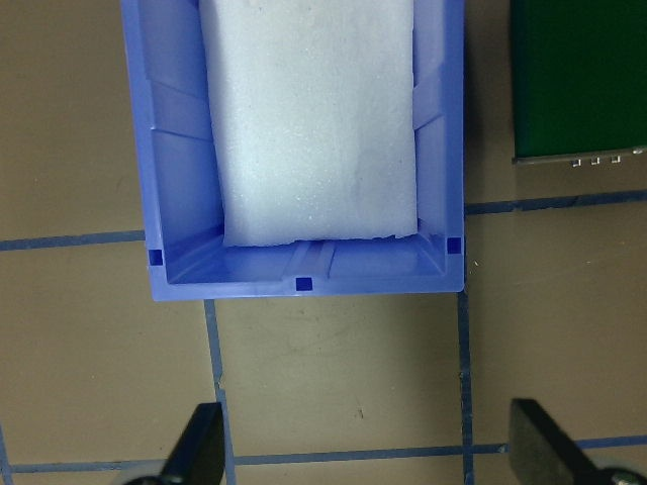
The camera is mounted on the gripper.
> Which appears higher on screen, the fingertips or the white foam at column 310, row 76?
The white foam at column 310, row 76
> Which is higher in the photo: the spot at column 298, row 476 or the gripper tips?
The gripper tips
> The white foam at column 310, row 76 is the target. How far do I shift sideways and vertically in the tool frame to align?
Left by 2.7cm; up by 16.8cm
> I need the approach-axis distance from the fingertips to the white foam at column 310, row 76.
23.9cm
